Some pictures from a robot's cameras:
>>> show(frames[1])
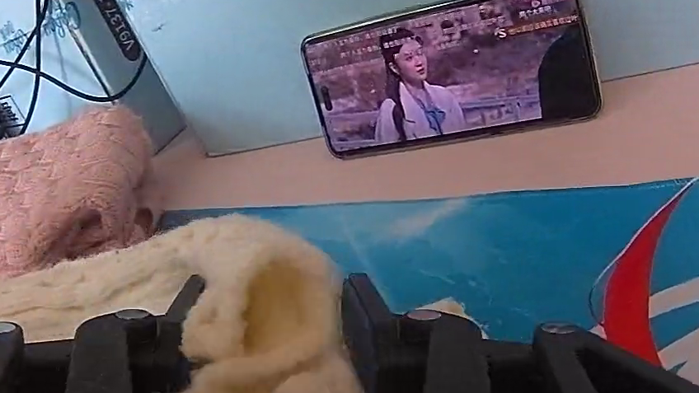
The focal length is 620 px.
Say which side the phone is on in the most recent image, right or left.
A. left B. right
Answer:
B.
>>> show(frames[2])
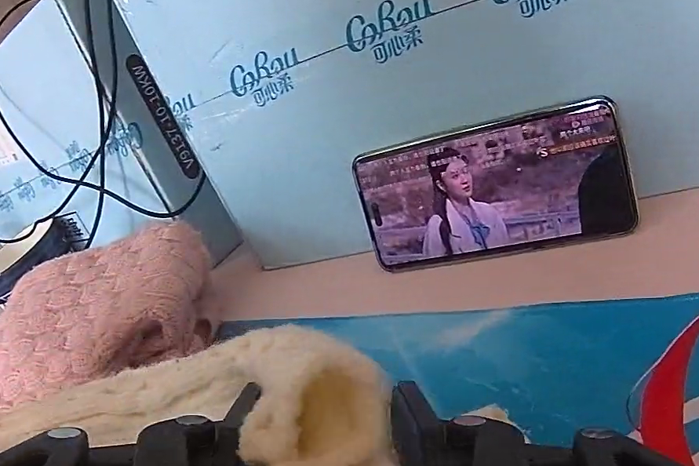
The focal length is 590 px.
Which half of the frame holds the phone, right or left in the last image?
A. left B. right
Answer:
B.
